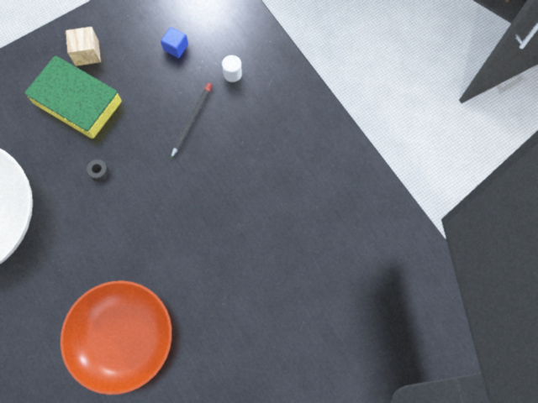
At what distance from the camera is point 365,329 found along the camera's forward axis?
0.765 m

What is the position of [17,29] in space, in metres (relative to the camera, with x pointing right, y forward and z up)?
(-0.792, 1.824, 0.540)

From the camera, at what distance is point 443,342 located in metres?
0.760

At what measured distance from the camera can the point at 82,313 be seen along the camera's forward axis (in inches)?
29.58

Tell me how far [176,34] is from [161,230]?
294 millimetres

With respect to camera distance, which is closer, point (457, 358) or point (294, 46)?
point (457, 358)

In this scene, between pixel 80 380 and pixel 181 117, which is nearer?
pixel 80 380

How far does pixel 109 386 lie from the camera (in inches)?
28.38

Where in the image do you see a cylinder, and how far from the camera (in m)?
(232, 68), 0.842 m

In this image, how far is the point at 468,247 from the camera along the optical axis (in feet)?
1.985

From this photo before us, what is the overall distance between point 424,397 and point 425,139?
1109 millimetres

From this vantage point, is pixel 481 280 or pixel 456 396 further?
pixel 456 396

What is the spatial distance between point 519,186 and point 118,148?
56.2 cm

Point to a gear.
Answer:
[96, 165]

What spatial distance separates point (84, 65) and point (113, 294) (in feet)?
1.173

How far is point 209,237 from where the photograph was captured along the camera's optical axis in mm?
801

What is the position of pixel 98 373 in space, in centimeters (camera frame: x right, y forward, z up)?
(-21.6, 73.6, -21.8)

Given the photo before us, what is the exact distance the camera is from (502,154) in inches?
67.08

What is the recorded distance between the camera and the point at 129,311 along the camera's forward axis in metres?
0.767
